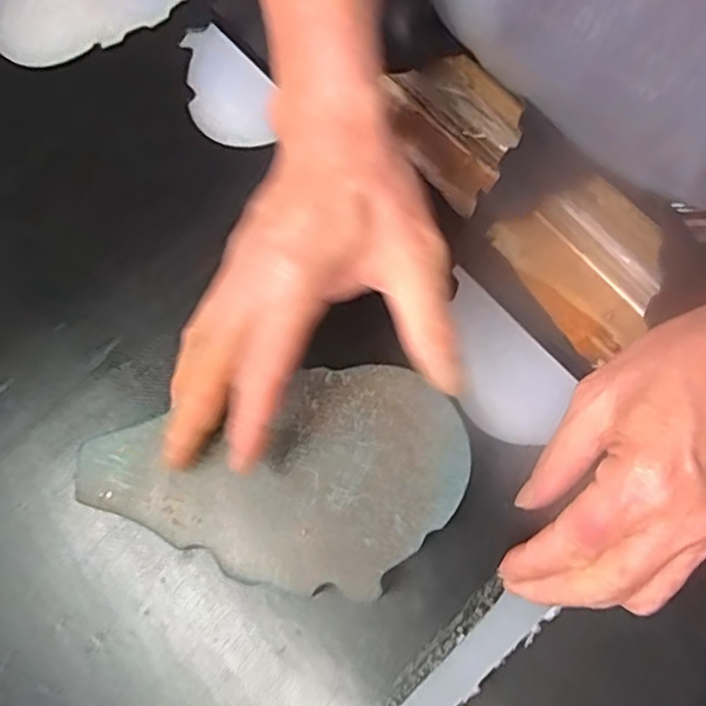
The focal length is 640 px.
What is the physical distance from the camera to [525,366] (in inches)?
13.10

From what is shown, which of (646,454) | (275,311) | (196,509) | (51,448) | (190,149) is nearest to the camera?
(646,454)

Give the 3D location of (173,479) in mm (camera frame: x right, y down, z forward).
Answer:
(-81, 59, 309)

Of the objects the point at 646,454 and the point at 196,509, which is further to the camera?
the point at 196,509

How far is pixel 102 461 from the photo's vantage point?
0.320m

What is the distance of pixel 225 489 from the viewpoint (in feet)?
0.992

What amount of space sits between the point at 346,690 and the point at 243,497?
0.100m

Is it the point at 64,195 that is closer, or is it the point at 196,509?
the point at 196,509

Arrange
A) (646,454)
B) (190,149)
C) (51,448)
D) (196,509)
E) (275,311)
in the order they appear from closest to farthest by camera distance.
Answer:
1. (646,454)
2. (275,311)
3. (196,509)
4. (51,448)
5. (190,149)

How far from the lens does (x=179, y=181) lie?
387 millimetres

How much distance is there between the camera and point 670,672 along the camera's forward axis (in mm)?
282

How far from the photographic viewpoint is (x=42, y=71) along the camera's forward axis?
42.6 centimetres

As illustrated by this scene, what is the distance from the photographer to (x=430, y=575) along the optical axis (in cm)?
30.0

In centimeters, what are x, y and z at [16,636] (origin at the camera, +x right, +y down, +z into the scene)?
(-15.8, 13.6, 32.8)

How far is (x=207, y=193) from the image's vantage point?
38.1cm

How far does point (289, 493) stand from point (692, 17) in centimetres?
25.2

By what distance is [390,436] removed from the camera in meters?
0.298

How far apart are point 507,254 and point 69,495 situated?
267mm

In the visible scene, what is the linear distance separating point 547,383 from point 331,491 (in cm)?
12.5

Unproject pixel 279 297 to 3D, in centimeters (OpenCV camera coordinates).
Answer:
(-2.9, -2.3, 26.9)

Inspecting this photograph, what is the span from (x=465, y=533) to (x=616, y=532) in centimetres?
8.8

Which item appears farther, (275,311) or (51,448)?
(51,448)

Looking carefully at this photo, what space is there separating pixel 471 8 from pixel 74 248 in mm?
255
